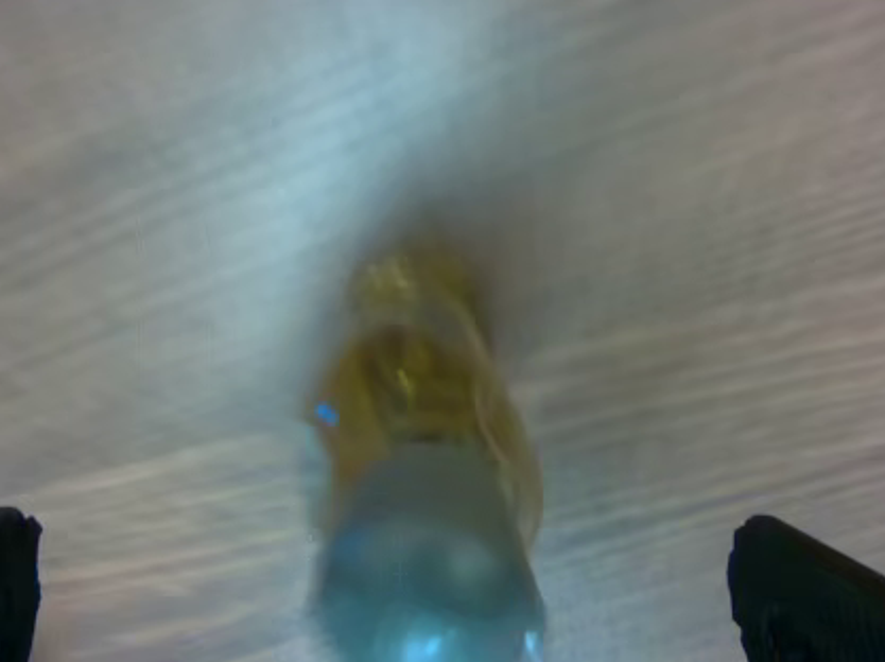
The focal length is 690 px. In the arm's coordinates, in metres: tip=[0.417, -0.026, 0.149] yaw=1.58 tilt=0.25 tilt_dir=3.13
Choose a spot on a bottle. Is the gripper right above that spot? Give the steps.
Bottle: at (429, 607)
Going straight down, the gripper lands at: (399, 549)
Error right in the image: about 0.004 m
Error up in the image: about 0.000 m
Image right, in the arm's axes = (cos(yaw), sin(yaw)) = (cos(1.58), sin(1.58)) = (-0.009, 1.000)
Image up, in the arm's axes = (-sin(yaw), cos(yaw)) = (-1.000, -0.009)
Move = error right * image right + error up * image up = 0.004 * (-0.009, 1.000) + 0.000 * (-1.000, -0.009) = (0.000, 0.004) m
Target = tip + move = (0.417, -0.026) + (0.000, 0.004) = (0.417, -0.022) m
Distance to move = sqrt(0.000^2 + 0.004^2) = 0.004 m
Lined up (within 0.02 m)? 0.004 < 0.02, so yes
